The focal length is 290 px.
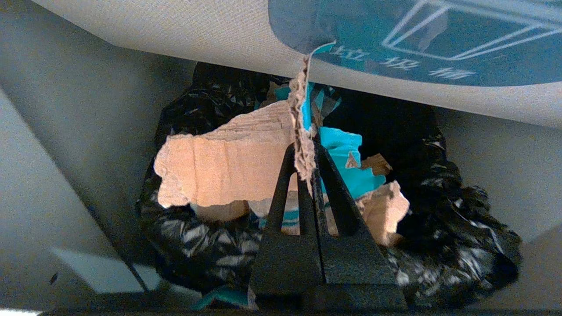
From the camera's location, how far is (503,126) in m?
0.29

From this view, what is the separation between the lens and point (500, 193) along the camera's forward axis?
29.1cm

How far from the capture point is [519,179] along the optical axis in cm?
27.5

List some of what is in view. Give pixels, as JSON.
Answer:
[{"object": "torn cardboard scrap", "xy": [298, 115]}, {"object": "black bin bag", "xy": [439, 219]}]

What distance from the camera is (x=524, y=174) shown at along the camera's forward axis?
0.27 meters

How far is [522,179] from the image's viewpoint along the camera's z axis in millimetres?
272

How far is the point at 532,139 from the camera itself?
0.857 ft

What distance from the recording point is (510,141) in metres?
0.28

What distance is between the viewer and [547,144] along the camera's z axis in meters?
0.25
